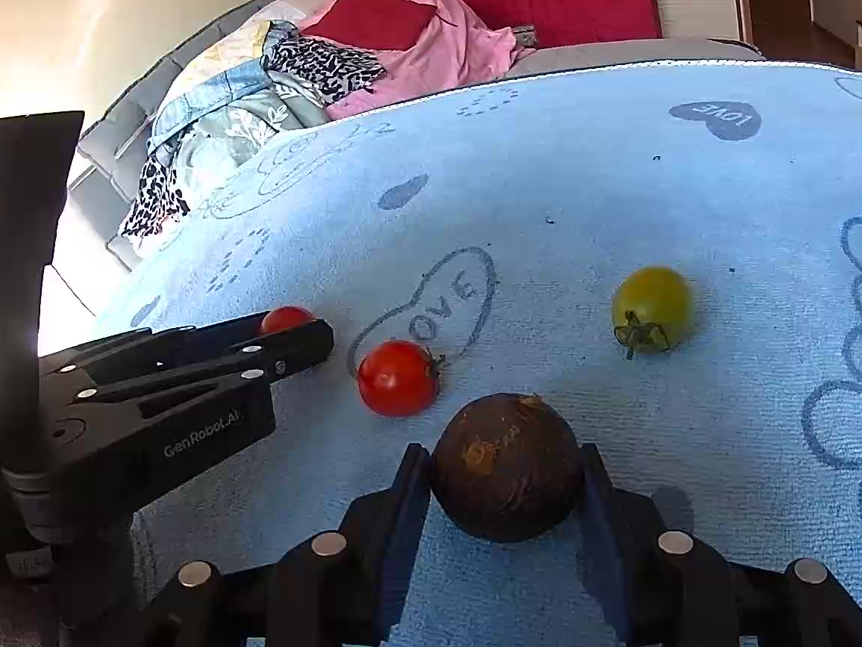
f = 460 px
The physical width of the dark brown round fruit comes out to 38mm.
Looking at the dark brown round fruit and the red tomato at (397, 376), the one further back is the red tomato.
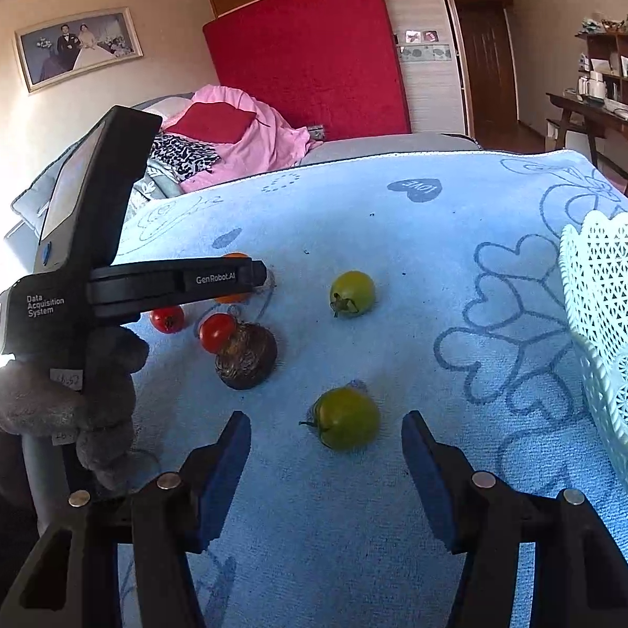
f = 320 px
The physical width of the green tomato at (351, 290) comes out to 28mm.
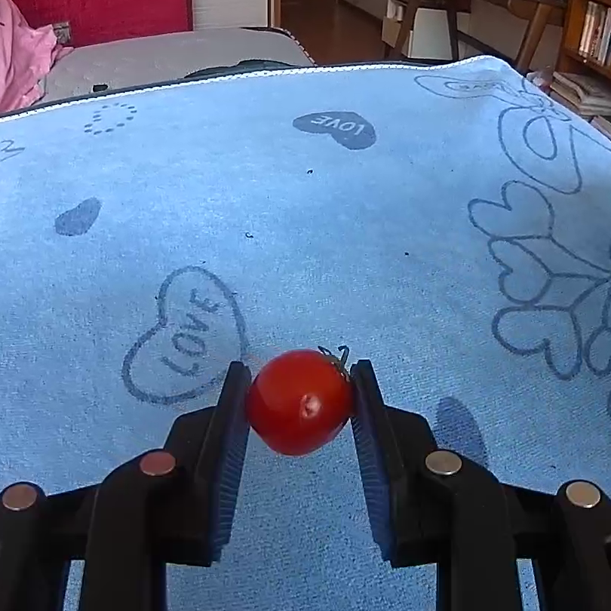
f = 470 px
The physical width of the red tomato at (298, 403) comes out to 27mm.
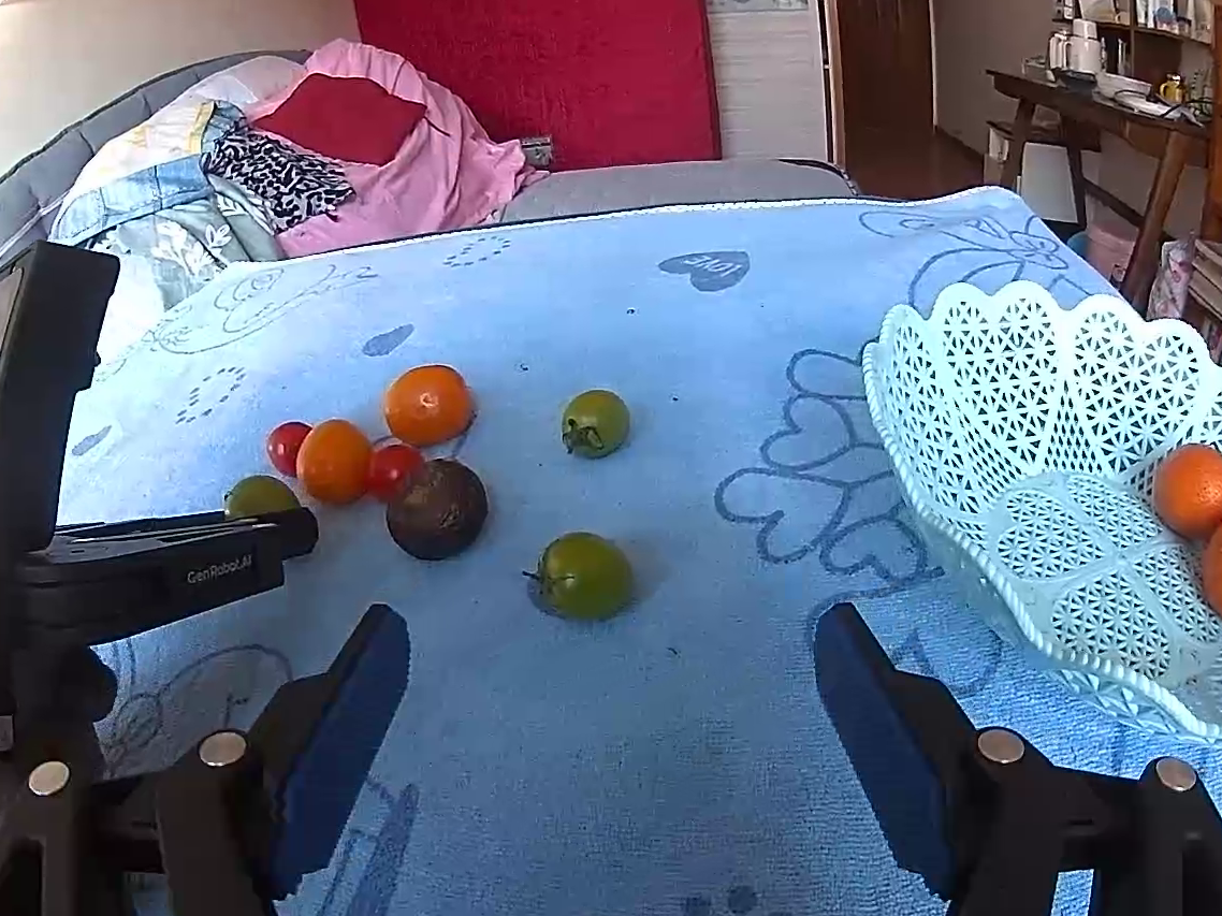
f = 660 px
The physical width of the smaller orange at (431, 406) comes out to 42mm.
